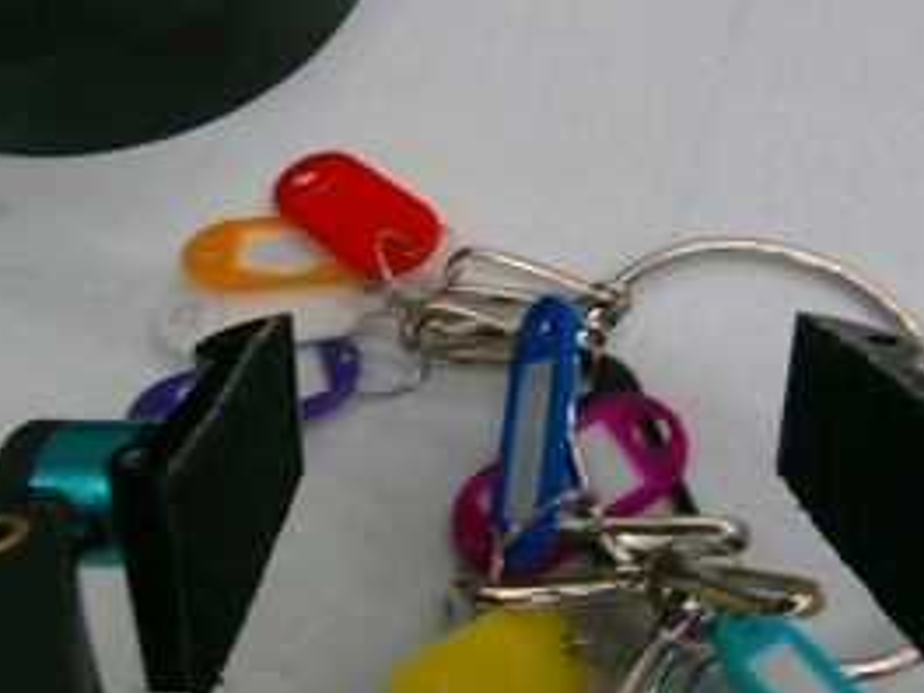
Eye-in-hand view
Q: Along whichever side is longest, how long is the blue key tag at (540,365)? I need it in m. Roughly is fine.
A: 0.05 m
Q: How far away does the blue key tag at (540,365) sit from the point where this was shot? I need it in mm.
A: 134 mm
